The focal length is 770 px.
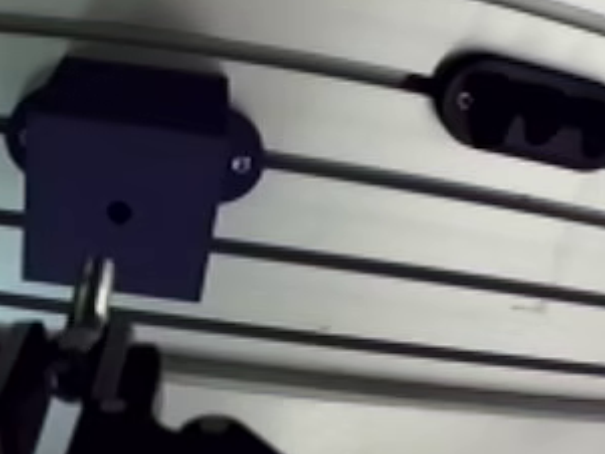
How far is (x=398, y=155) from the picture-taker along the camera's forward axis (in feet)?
1.207

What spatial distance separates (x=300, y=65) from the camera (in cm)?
34.7

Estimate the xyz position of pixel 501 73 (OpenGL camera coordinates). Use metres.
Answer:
(0.092, 0.071, -0.342)

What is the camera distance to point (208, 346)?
0.414 m

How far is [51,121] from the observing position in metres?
0.268

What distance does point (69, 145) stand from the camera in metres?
0.273

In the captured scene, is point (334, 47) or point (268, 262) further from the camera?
point (268, 262)

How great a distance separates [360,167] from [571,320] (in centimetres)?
16.2

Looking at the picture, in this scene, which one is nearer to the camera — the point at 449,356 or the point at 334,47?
the point at 334,47

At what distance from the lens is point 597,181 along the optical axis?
0.386m

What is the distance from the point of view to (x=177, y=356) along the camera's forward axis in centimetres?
41.6

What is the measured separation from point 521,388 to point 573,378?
36 mm

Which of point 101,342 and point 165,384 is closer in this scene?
point 101,342

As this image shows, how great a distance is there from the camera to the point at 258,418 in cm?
42.9

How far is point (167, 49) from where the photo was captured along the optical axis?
13.10 inches

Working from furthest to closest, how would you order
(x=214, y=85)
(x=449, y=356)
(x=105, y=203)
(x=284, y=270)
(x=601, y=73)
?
(x=449, y=356)
(x=284, y=270)
(x=601, y=73)
(x=214, y=85)
(x=105, y=203)

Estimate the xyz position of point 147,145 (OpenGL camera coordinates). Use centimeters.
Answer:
(-5.6, 3.0, -27.7)

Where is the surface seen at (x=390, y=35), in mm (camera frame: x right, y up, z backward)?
(41, 86, -337)

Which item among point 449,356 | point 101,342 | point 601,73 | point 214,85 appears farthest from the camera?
point 449,356

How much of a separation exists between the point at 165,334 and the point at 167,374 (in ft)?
0.074

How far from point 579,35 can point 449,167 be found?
0.093 m

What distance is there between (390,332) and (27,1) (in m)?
0.253

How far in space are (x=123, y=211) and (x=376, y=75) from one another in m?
0.136
